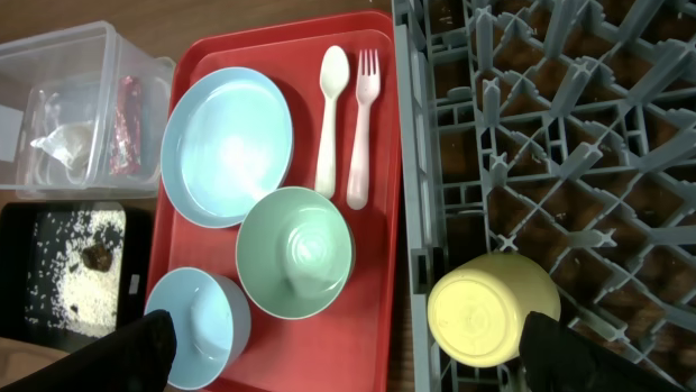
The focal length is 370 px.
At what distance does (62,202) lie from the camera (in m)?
0.506

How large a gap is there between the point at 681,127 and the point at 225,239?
424 millimetres

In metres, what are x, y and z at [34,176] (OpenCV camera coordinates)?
(-0.487, -0.030, 0.560)

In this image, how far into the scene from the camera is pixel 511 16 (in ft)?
0.983

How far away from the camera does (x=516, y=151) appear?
304 millimetres

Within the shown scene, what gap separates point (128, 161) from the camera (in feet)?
1.360

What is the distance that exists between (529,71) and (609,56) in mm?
60

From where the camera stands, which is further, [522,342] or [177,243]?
[177,243]

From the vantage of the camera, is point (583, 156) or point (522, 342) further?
point (583, 156)

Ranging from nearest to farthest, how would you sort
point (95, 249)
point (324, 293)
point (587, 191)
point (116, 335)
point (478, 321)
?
point (116, 335) < point (478, 321) < point (587, 191) < point (324, 293) < point (95, 249)

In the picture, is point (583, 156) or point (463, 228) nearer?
point (583, 156)

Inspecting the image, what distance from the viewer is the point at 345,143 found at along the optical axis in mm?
372

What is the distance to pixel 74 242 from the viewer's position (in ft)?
1.675

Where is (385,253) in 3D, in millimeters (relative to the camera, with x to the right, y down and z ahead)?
(35, 53, 340)

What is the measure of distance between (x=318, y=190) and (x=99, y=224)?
0.340 metres

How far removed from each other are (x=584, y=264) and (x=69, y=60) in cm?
62.5

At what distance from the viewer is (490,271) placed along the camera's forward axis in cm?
21.9

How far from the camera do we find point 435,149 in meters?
0.305

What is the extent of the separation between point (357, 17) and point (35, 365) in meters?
0.626

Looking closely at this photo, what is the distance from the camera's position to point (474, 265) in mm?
234

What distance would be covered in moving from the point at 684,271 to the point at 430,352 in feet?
0.650

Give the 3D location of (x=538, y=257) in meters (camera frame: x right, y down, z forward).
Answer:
(0.154, 0.050, 0.294)

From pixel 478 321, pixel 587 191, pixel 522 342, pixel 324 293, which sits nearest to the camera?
pixel 522 342
